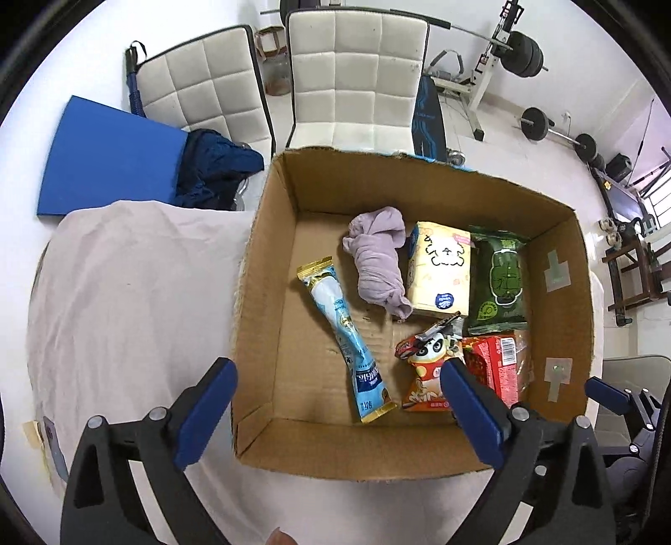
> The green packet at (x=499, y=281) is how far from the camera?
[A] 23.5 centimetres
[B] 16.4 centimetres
A
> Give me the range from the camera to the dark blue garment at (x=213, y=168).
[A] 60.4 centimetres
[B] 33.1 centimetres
A
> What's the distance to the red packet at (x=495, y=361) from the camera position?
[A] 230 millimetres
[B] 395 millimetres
A
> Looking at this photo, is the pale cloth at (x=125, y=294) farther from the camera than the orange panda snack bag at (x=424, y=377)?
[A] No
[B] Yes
B
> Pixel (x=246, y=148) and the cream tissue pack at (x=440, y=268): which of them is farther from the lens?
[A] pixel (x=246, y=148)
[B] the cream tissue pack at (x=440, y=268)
A
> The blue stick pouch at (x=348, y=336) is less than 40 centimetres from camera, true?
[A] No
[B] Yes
B
